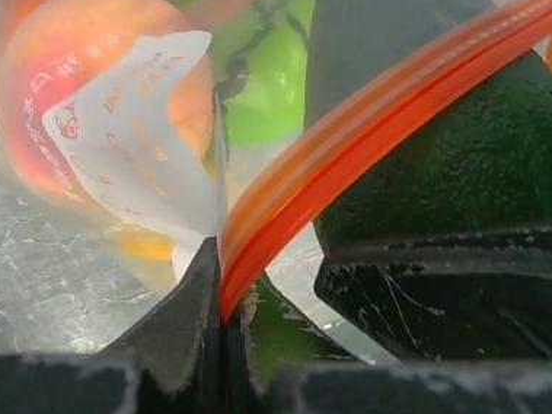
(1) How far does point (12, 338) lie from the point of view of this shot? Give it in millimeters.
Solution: approx. 361 mm
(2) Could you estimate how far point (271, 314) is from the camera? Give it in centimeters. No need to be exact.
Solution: approx. 9 cm
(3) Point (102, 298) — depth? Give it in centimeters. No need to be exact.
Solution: approx. 37 cm
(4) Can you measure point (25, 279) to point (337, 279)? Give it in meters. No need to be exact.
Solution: approx. 0.29 m
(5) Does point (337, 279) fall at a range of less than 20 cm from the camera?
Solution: yes
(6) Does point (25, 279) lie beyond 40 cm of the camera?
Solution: no
